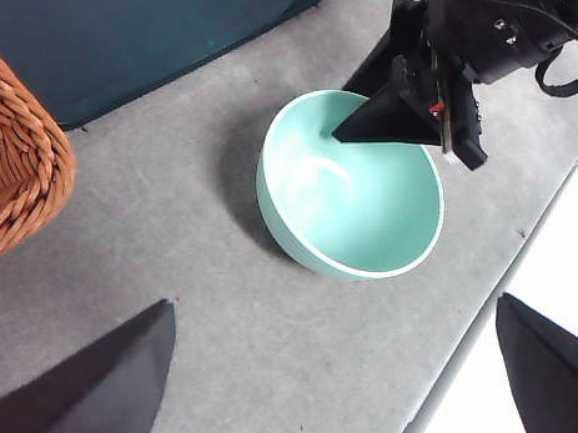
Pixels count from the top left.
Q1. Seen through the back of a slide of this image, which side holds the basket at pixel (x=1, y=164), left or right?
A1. right

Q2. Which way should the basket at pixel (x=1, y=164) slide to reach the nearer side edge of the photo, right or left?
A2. left

